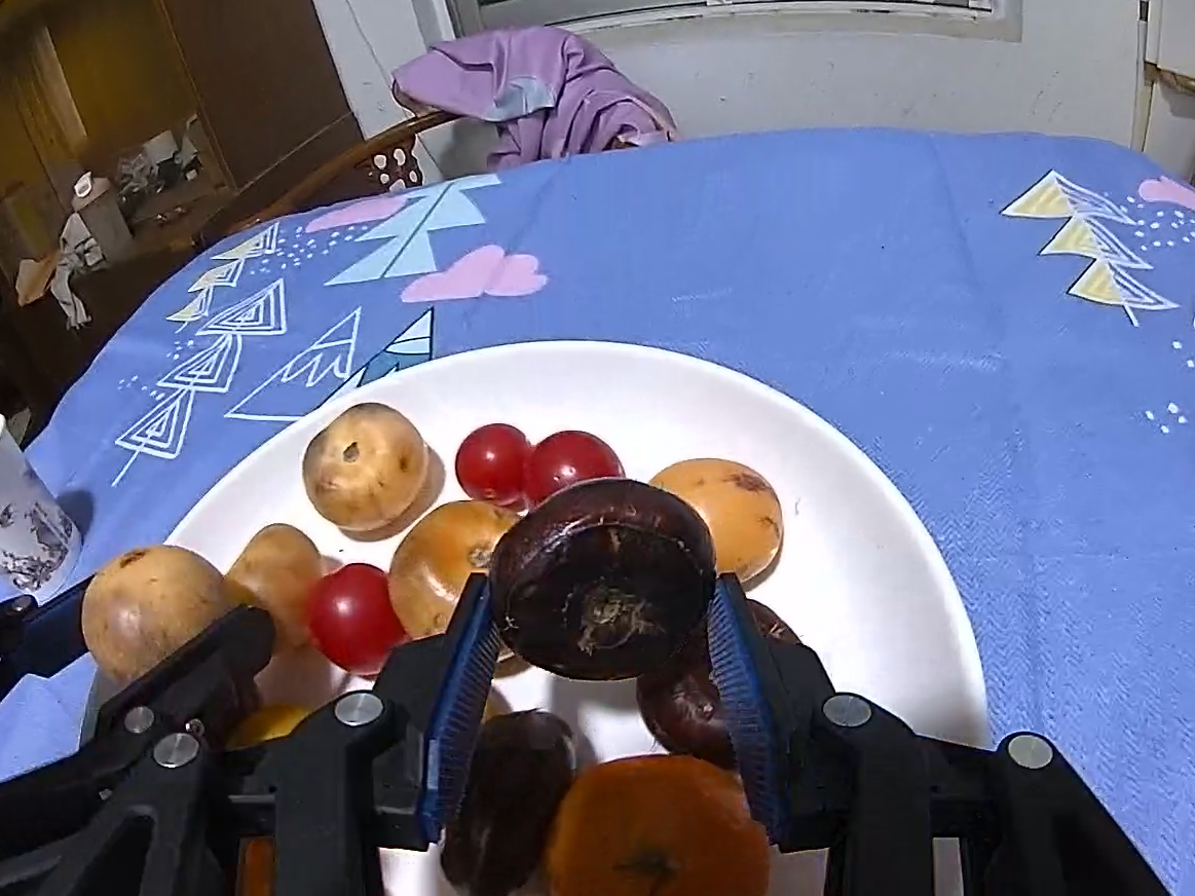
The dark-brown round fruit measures 4.1 centimetres across.
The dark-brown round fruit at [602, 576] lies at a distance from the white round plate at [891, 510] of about 8.1 centimetres.
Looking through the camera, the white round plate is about 14.7 centimetres away.
